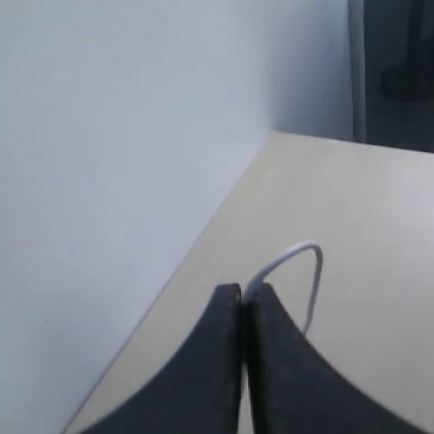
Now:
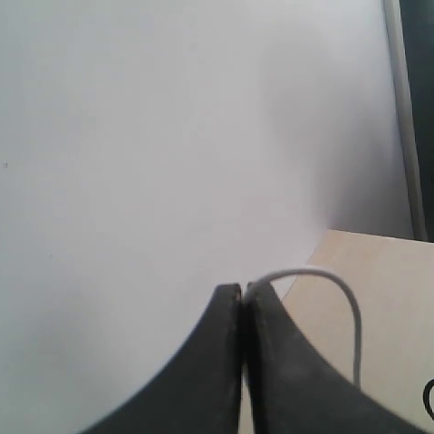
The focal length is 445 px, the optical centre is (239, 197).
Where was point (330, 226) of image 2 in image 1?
[274, 127]
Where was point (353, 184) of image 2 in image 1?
[301, 86]
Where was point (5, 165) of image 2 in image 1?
out of view
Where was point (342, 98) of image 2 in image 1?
out of view
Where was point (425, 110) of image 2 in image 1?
[375, 13]
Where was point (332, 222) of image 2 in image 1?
[277, 125]
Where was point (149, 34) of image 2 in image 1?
out of view
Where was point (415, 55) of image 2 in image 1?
out of view
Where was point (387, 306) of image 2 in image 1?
[327, 207]
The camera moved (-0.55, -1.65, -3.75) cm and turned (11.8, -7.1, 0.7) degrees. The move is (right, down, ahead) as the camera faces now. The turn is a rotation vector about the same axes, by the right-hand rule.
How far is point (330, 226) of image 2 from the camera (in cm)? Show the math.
In image 1: (274, 127)
Lens distortion: small
Corrected for the turn = (274, 127) rotated by (-11.8, 7.1, -0.7) degrees = (329, 218)
Shift in y = 218 - 226 = -8 px, too small to triangulate
Estimated depth ≈ 108.9 cm
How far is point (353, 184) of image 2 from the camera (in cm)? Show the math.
In image 1: (301, 86)
Lens distortion: small
Corrected for the turn = (301, 86) rotated by (-11.8, 7.1, -0.7) degrees = (355, 177)
Shift in y = 177 - 184 = -7 px, too small to triangulate
Estimated depth ≈ 118.2 cm
